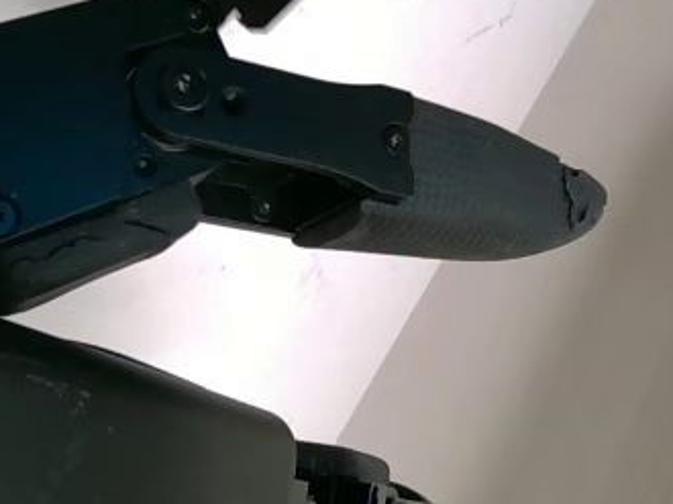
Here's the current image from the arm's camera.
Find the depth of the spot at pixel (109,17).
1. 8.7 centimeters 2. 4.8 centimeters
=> 1. 8.7 centimeters
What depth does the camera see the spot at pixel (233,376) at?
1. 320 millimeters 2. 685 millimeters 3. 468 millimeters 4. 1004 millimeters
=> 3. 468 millimeters
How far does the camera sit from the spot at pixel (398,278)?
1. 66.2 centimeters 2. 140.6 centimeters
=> 1. 66.2 centimeters
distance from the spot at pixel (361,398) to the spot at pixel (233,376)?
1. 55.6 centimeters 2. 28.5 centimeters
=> 2. 28.5 centimeters
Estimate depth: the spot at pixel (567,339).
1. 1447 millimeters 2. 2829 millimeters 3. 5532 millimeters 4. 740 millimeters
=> 4. 740 millimeters
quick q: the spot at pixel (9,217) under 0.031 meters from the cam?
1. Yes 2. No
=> 2. No
